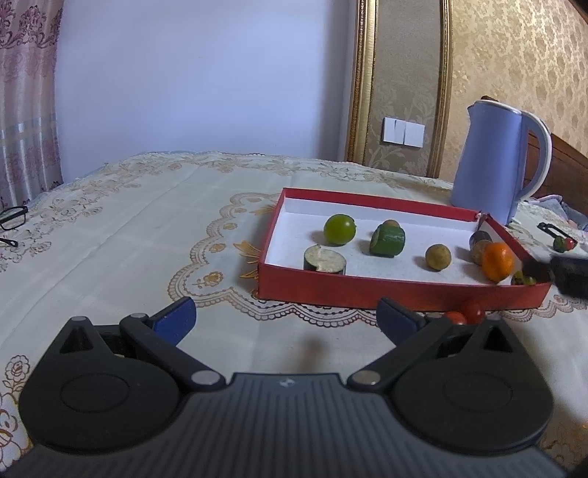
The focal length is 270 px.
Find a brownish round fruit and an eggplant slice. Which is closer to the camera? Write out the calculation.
Brownish round fruit: pixel (437, 256), depth ≈ 25.5 cm
Eggplant slice: pixel (325, 258), depth ≈ 21.7 cm
Depths: 21.7 < 25.5
Answer: eggplant slice
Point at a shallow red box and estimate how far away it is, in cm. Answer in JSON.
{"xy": [368, 292], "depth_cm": 20.0}
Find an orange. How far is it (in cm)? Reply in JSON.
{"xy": [497, 261], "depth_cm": 23.1}
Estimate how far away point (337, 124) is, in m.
0.958
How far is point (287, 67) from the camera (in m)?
0.854
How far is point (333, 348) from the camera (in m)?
0.175
